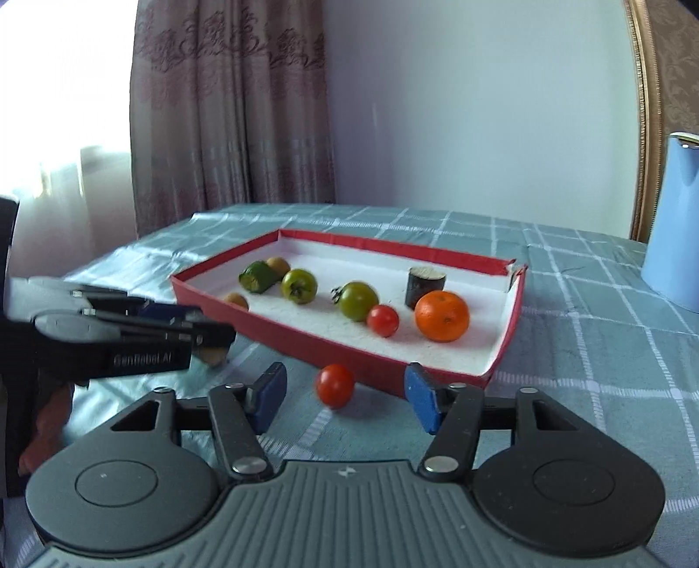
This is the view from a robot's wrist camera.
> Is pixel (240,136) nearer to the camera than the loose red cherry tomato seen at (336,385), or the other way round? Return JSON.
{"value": "loose red cherry tomato seen at (336,385)"}
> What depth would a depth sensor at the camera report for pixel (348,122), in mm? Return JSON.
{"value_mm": 1286}
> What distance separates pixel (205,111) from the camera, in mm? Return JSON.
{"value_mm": 870}
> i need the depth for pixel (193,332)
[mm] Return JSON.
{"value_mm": 190}
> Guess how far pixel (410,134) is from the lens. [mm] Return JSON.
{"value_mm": 1140}
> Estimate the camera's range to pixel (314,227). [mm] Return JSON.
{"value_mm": 567}
